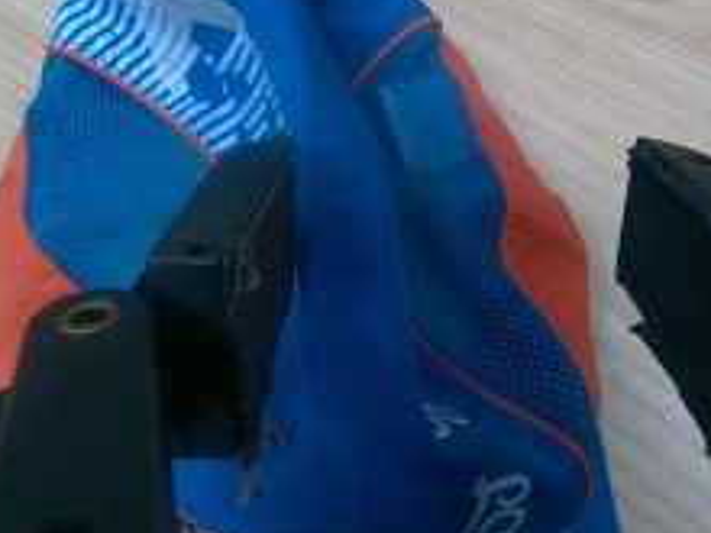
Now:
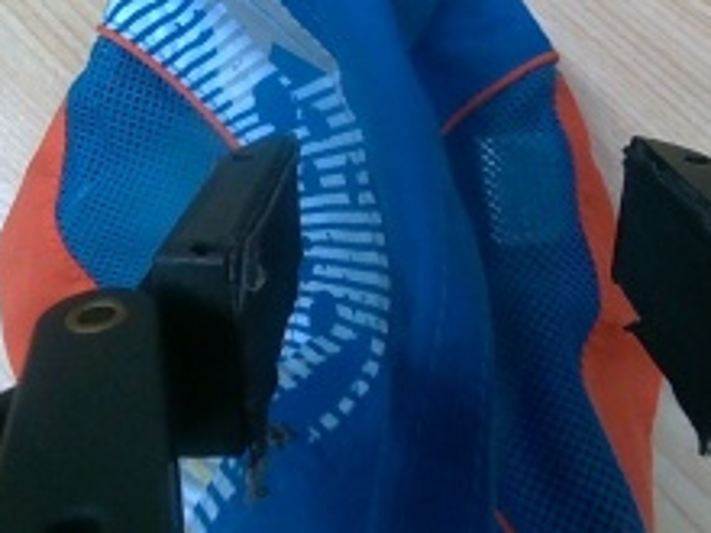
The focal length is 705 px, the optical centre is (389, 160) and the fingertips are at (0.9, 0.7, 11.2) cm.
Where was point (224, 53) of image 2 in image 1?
[157, 50]
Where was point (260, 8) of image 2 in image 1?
out of view
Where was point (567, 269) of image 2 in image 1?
[473, 183]
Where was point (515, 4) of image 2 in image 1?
out of view
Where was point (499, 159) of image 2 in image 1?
[400, 101]
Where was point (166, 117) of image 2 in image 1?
[114, 112]
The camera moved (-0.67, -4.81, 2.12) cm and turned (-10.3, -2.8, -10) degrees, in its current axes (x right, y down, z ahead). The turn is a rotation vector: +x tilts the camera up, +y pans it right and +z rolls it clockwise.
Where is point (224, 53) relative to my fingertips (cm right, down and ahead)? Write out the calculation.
Match in image 1: (157, 50)
Lens distortion: small
With the camera's turn undone = (157, 50) rotated by (10.3, 2.8, 10) degrees = (218, -120)
Parallax in y = -120 - 53 = -173 px
Pixels from centre = -120 - 160 = -280 px
Depth = (focal length * move down - pixels from centre * move ahead) / parallax = (705 * (-4.81) - (-280) * 2.12) / (-173) = (-3391.05 - (-593.6)) / (-173) = -2797.45 / (-173) = 16.2 cm
Right of the camera = (x - centre x) * depth / focal length = (224 - 389) * 16.2 / 705 = -3.8 cm
Down from the camera = (y - centre y) * depth / focal length = (53 - 160) * 16.2 / 705 = -2.5 cm
Offset = (right, down, depth) - fingertips = (-3.8, -2.5, 16.2) - (0.9, 0.7, 11.2) = (-4.7, -3.2, 5.0) cm
If I closed now, would that point be between the fingertips? no
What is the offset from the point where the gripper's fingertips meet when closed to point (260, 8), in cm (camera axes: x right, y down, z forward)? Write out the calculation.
Match in image 1: out of view, so can't triangulate
Depth ≈ 14.5 cm
Right of the camera = (x - centre x) * depth / focal length = (260 - 389) * 14.5 / 705 = -2.7 cm
Down from the camera = (y - centre y) * depth / focal length = (8 - 160) * 14.5 / 705 = -3.1 cm
Offset = (right, down, depth) - fingertips = (-2.7, -3.1, 14.5) - (0.9, 0.7, 11.2) = (-3.6, -3.8, 3.3) cm
If I closed now, would that point be between the fingertips? no
